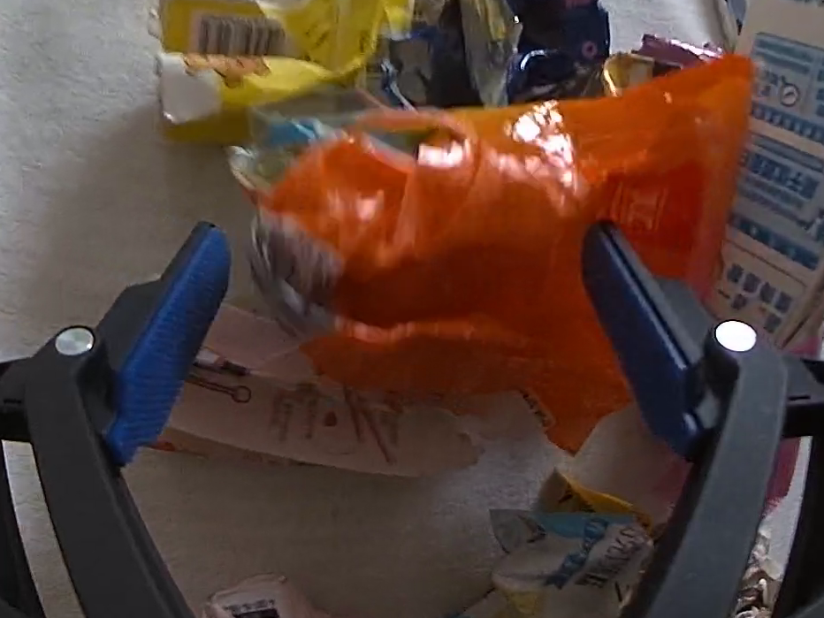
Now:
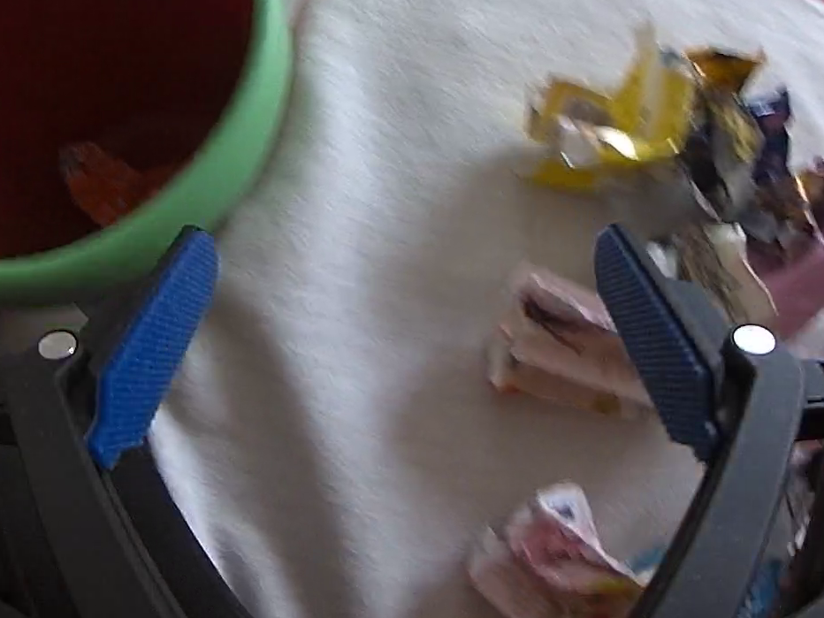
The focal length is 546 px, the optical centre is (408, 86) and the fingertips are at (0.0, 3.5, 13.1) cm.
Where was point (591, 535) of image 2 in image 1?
out of view
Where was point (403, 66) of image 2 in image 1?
[28, 15]
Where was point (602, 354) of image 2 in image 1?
[278, 399]
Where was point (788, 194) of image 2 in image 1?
[590, 93]
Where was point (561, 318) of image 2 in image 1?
[205, 362]
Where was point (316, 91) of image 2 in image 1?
out of view
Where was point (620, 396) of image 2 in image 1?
[303, 461]
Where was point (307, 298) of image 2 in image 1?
out of view
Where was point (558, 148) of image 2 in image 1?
[162, 97]
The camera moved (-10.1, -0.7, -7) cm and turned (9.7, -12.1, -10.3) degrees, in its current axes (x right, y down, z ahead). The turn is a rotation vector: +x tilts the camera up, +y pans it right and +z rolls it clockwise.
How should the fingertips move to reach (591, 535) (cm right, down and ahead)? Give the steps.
Same point in image 1: out of view, so can't triangulate
Depth by eye ≈ 13.6 cm
Right of the camera ≈ 6.5 cm
Down from the camera ≈ 16.0 cm
From the fingertips = (right, down, depth) - fingertips = (6.5, 16.0, 13.6) - (0.0, 3.5, 13.1) = (6.5, 12.5, 0.5) cm
Between the fingers? no
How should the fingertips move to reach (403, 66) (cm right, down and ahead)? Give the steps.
Same point in image 1: (28, 15)
Lens distortion: too large to triangulate
Depth by eye ≈ 27.3 cm
Right of the camera = (x - centre x) * depth / focal length = (403 - 408) * 27.3 / 546 = -0.2 cm
Down from the camera = (y - centre y) * depth / focal length = (66 - 86) * 27.3 / 546 = -1.0 cm
From the fingertips = (right, down, depth) - fingertips = (-0.2, -1.0, 27.3) - (0.0, 3.5, 13.1) = (-0.2, -4.5, 14.2) cm
Between the fingers? no
